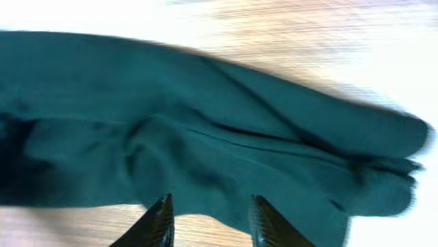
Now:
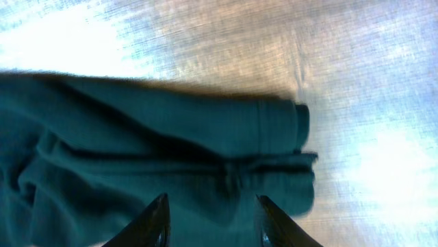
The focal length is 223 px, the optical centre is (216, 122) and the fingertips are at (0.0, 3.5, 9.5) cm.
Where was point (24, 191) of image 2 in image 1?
[130, 152]
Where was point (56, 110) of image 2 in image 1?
[213, 87]
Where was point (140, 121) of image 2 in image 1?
[281, 111]
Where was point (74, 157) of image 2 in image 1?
[214, 128]
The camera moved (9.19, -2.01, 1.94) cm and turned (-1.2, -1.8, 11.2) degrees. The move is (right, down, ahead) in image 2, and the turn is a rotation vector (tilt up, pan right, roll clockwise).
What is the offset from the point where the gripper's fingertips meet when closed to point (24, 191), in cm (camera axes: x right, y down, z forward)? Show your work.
In image 1: (130, 152)
Lens distortion: small
Corrected for the turn = (130, 152) rotated by (1.2, 1.8, -11.2) degrees = (145, 162)
Shift in x = 145 - 24 = 121 px
Pixels from centre = 145 - 216 = -71 px
Depth = (focal length * move right - pixels from centre * move ahead) / shift = (223 * 9.19 - (-71) * 1.94) / 121 = (2049.37 - (-137.74)) / 121 = 2187.11 / 121 = 18.1 cm
Right of the camera: about -15.9 cm
Down from the camera: about 5.7 cm
Offset = (right, down, depth) - fingertips = (-15.9, 5.7, 18.1) - (0.0, 3.5, 9.5) = (-15.9, 2.2, 8.6) cm
Between the fingers? no
